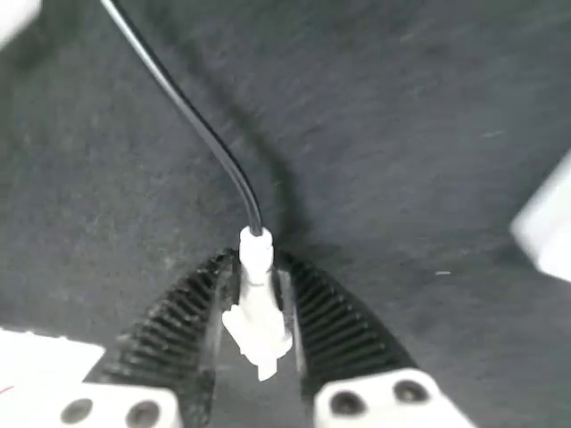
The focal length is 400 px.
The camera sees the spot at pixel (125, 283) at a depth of 148mm.
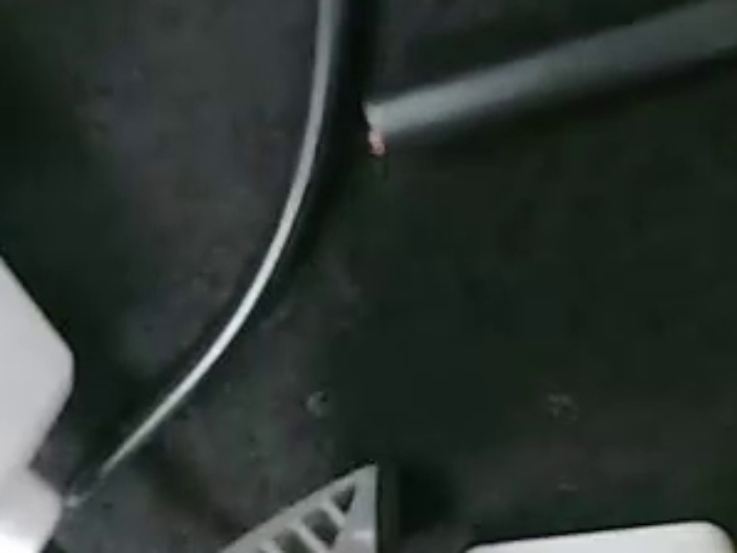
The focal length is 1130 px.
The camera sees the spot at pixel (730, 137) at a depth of 91mm.
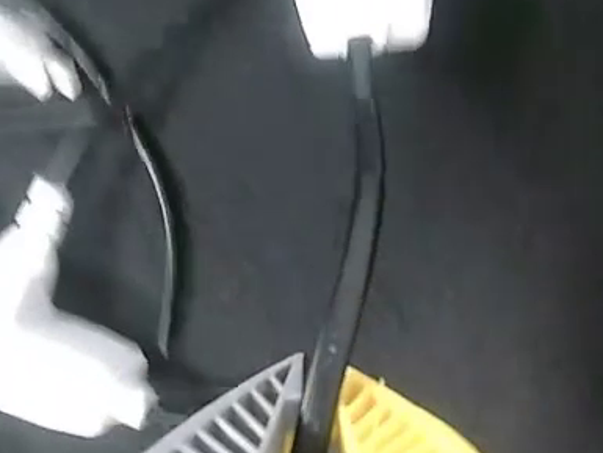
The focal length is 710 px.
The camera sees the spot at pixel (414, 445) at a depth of 102mm.
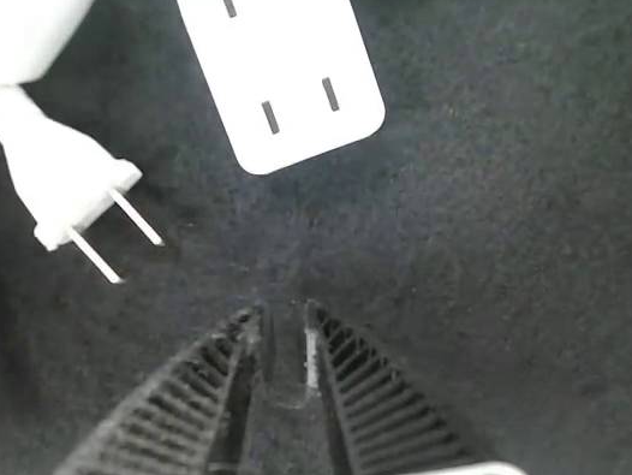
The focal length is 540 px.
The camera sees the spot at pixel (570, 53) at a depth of 120mm.
